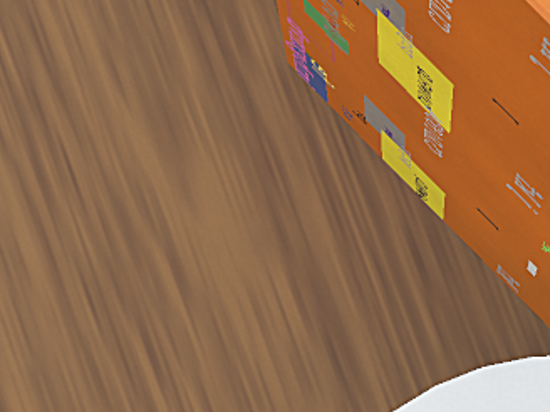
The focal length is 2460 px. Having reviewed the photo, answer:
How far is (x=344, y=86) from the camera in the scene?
489mm

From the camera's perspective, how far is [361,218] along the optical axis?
515 millimetres

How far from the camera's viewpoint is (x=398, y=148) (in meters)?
0.492

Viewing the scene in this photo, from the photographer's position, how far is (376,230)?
51.4 cm
